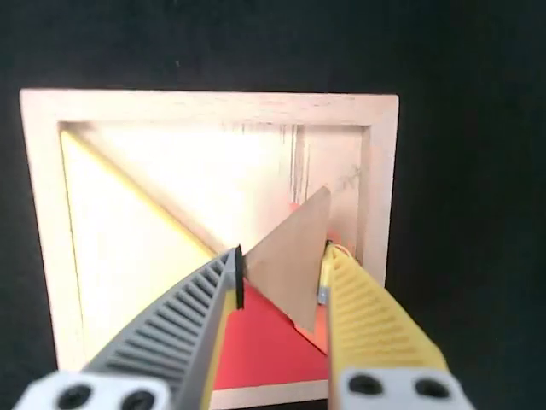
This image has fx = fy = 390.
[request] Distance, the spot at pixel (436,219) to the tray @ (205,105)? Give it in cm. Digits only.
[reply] 10
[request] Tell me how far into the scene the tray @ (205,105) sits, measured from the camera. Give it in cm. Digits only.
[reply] 12
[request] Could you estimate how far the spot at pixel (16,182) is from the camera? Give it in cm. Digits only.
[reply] 13
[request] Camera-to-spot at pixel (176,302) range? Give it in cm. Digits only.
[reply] 10
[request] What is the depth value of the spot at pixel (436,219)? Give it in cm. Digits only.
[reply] 15
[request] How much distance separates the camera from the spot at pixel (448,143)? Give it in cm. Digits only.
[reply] 14
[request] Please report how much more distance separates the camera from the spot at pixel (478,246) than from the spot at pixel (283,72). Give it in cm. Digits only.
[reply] 2
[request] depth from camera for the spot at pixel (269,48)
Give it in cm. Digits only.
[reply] 13
